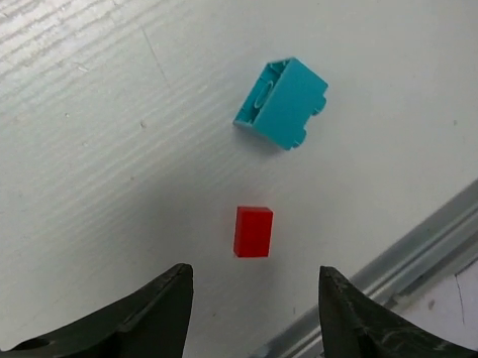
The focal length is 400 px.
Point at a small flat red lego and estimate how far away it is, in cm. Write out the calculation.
Pixel: (253, 232)
Edges: (250, 257), (255, 207)
Span in pixels = √((255 - 250)² + (257 - 207)²) = 50 px
Actual span ≈ 2.6 cm
Depth = focal length · actual span / span in pixels = 400 · 2.6 / 50 = 20.8 cm
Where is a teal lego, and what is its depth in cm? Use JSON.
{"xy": [281, 103], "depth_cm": 15.7}
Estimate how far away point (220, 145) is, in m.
0.185
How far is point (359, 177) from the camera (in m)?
0.215
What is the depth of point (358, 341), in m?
0.079
